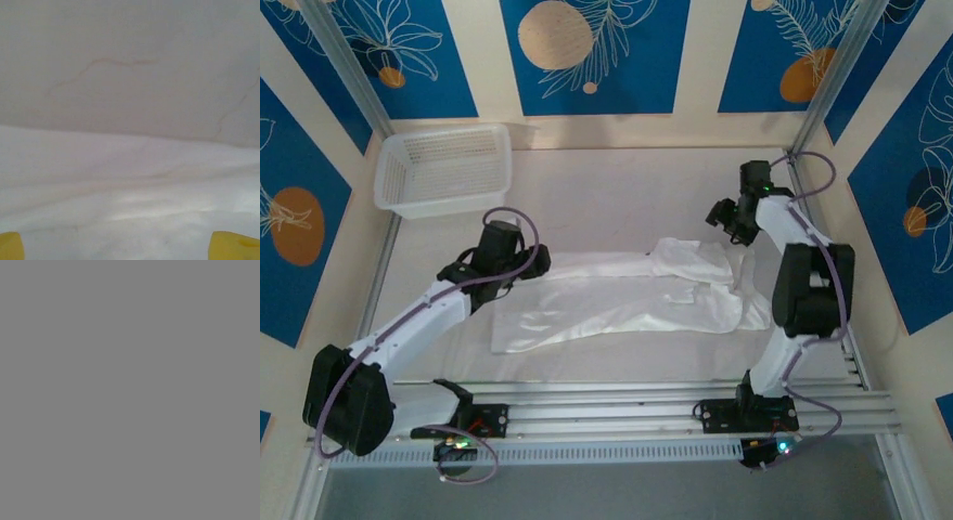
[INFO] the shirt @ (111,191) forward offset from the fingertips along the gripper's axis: 121 mm
